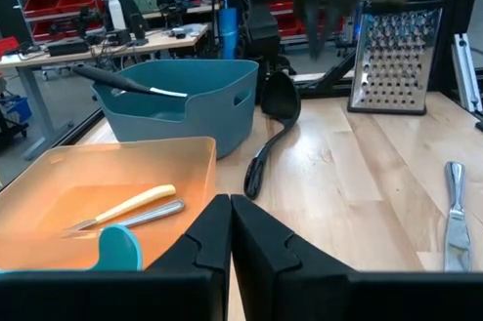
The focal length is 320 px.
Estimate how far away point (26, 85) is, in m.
3.048
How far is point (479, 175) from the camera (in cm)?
40.2
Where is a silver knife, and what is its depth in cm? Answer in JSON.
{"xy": [457, 234], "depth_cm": 32.1}
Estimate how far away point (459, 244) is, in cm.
30.9
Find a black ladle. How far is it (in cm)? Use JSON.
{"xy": [281, 102], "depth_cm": 63.3}
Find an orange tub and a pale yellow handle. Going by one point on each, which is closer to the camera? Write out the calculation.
Orange tub: pixel (83, 178), depth ≈ 48.8 cm
Pale yellow handle: pixel (165, 190), depth ≈ 43.4 cm
Compare the depths: 43.4 < 48.8
Closer: pale yellow handle
